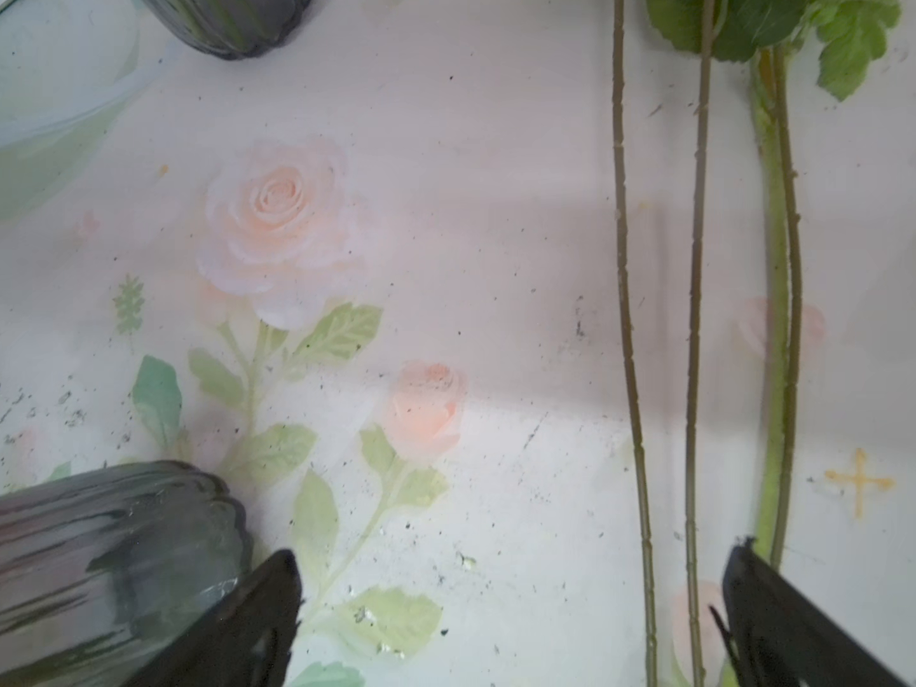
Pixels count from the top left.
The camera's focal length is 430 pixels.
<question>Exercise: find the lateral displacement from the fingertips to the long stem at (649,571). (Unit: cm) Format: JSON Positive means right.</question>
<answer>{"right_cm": 6.2}</answer>
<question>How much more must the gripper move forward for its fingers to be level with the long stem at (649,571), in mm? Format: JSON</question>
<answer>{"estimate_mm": 63}</answer>
